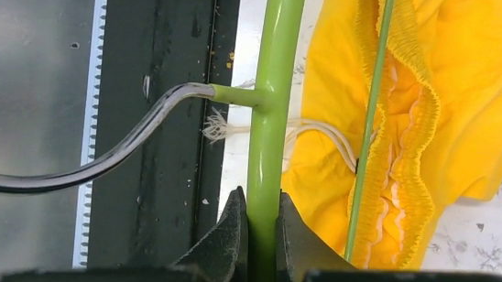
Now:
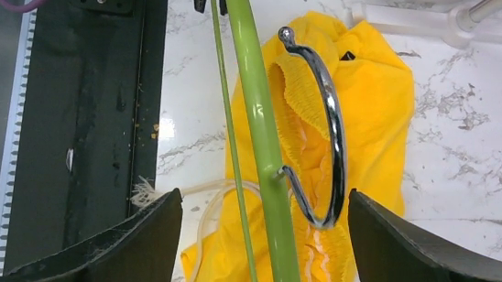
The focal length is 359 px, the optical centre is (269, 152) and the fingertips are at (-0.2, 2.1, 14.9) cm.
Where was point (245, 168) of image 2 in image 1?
[323, 109]
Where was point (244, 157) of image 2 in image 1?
[323, 95]
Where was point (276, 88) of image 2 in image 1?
[367, 17]
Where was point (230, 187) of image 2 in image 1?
[304, 127]
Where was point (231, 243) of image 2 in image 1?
[299, 187]
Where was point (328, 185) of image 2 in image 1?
[416, 135]
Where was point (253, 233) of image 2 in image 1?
[324, 179]
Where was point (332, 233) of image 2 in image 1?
[412, 189]
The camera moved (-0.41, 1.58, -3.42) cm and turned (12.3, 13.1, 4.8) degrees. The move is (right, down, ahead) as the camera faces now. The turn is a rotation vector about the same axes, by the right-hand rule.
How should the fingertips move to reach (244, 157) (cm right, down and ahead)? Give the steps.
Same point in image 1: (323, 95)
Lens distortion: small
Without the rotation = (323, 95) rotated by (-12.3, -13.1, -4.8) degrees = (238, 172)
Parallax in y = 172 - 157 = 15 px
Pixels from centre = 172 - 152 = 20 px
Depth = (focal length × move down - pixels from centre × move ahead) / parallax = (359 × 1.58 - 20 × (-3.42)) / 15 = (567.22 - (-68.4)) / 15 = 635.62 / 15 = 42.4 cm
Right of the camera = (x - centre x) × depth / focal length = (244 - 269) × 42.4 / 359 = -3.0 cm
Down from the camera = (y - centre y) × depth / focal length = (157 - 152) × 42.4 / 359 = 0.6 cm
Offset = (right, down, depth) - fingertips = (-3.0, 0.6, 42.4) - (-0.2, 2.1, 14.9) = (-2.8, -1.5, 27.5) cm
Between the fingers? no
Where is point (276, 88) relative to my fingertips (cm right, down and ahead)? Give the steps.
Same point in image 1: (367, 17)
Lens distortion: small, but the point shifts too little to triangulate reliably
Depth ≈ 39.0 cm
Right of the camera = (x - centre x) × depth / focal length = (276 - 269) × 39.0 / 359 = 0.8 cm
Down from the camera = (y - centre y) × depth / focal length = (88 - 152) × 39.0 / 359 = -7.0 cm
Offset = (right, down, depth) - fingertips = (0.8, -7.0, 39.0) - (-0.2, 2.1, 14.9) = (1.0, -9.1, 24.1) cm
Between the fingers? no
